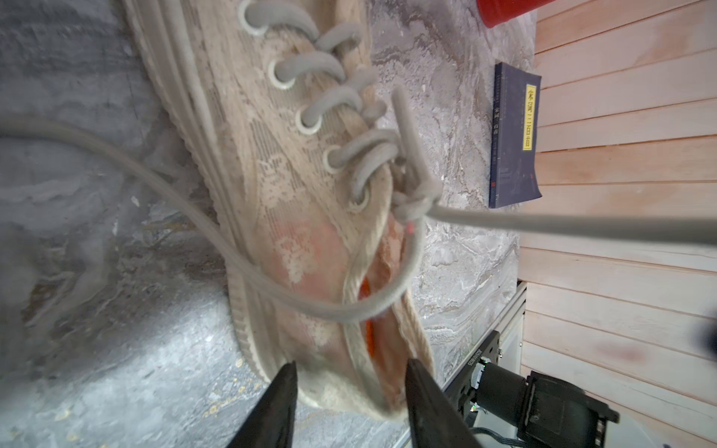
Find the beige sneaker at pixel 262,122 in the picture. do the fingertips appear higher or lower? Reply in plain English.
The fingertips are lower in the picture.

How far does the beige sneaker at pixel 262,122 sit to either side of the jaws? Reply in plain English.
From here, 2.9 centimetres left.

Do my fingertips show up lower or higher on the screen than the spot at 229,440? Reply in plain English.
The fingertips are higher in the picture.

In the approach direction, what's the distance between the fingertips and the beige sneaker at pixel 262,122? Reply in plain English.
Approx. 2.4 centimetres.

